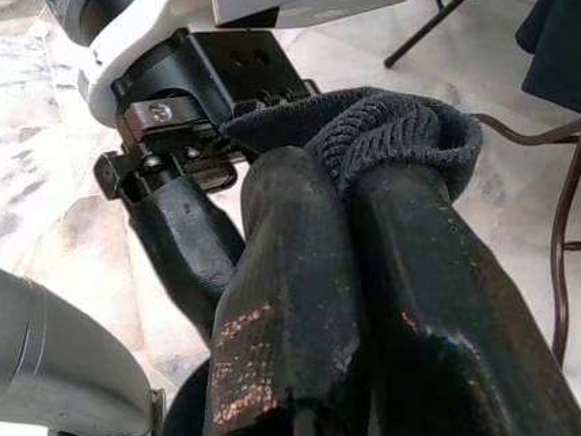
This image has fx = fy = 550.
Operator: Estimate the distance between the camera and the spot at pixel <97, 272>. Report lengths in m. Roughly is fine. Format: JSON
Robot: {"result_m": 1.01}
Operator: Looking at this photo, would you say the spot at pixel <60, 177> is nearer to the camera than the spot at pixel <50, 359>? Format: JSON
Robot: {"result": false}
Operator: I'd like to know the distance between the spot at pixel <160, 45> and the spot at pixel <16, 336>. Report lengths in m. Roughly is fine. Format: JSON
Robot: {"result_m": 0.25}
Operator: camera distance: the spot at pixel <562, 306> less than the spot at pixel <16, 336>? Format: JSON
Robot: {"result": false}
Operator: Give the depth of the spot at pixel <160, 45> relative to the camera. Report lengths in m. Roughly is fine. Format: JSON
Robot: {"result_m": 0.16}
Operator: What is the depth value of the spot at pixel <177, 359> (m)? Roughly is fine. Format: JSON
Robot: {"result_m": 0.92}
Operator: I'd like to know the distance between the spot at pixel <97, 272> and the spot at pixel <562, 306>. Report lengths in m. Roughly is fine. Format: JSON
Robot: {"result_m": 0.80}
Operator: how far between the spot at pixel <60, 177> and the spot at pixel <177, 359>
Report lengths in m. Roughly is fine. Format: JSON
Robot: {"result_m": 0.48}
